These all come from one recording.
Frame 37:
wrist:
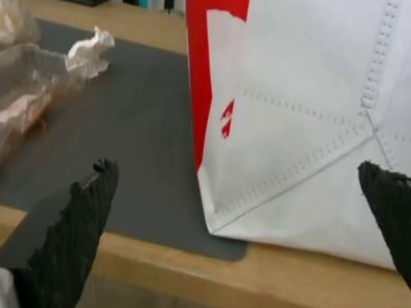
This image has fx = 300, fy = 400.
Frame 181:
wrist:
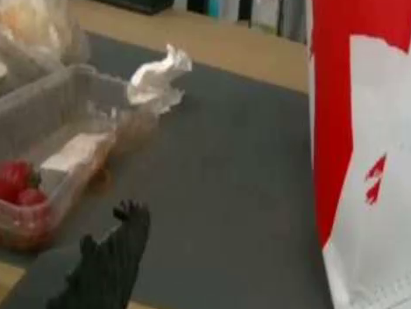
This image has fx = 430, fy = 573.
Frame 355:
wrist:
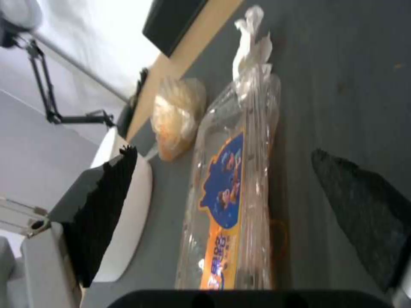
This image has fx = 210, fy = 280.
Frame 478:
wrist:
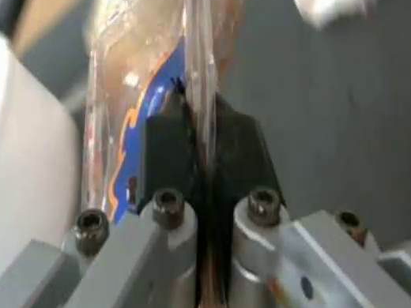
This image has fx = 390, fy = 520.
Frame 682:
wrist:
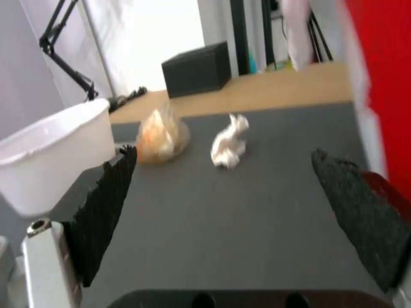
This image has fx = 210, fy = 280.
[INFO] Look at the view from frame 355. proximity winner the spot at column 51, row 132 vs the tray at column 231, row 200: the tray at column 231, row 200
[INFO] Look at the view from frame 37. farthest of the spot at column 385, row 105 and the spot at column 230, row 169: the spot at column 230, row 169
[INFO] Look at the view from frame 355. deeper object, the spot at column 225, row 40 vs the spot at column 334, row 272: the spot at column 225, row 40
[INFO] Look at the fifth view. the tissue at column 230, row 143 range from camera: 335 mm
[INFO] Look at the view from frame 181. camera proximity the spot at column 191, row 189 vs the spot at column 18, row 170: the spot at column 18, row 170
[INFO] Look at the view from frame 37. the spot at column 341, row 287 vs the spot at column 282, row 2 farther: the spot at column 341, row 287
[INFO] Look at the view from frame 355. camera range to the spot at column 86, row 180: 90 mm
